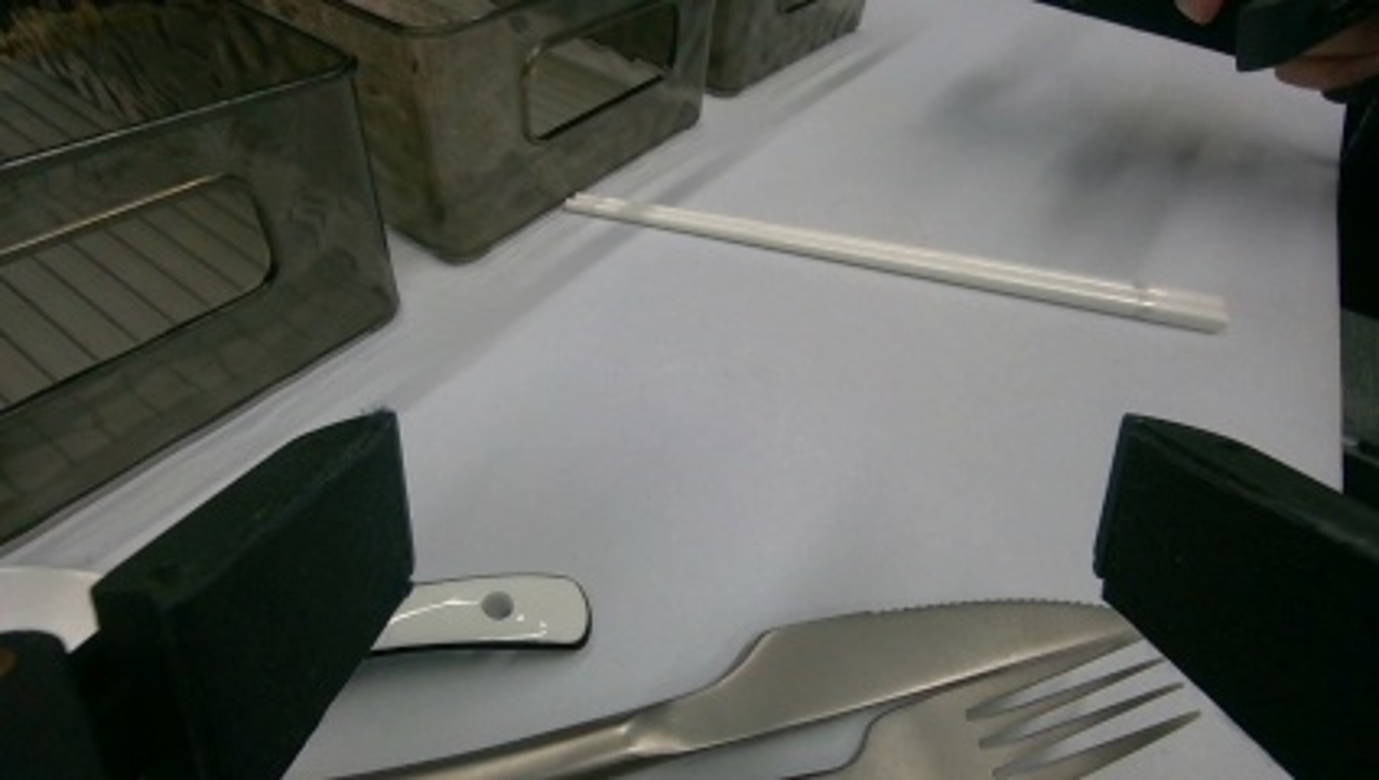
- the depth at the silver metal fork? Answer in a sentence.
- I'd estimate 0.149 meters.
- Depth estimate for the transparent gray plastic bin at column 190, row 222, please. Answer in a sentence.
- The camera is 0.230 meters from the transparent gray plastic bin at column 190, row 222.
